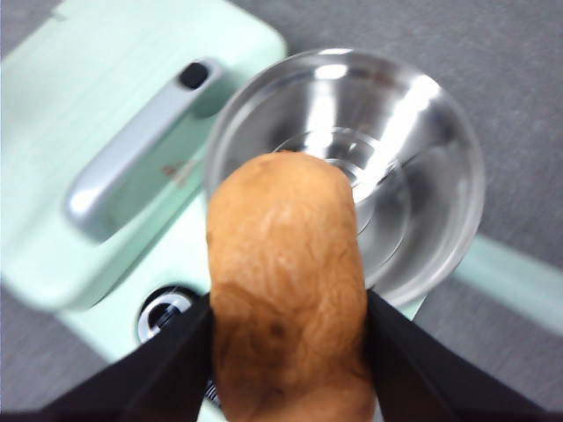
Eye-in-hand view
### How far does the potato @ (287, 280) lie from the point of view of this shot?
0.099 m.

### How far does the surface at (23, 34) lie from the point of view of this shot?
0.402 m.

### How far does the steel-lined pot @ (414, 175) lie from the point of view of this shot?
0.260 m.

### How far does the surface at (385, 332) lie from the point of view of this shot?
0.095 m.

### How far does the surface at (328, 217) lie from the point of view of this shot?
0.106 m.

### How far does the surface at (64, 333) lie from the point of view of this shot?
0.323 m.

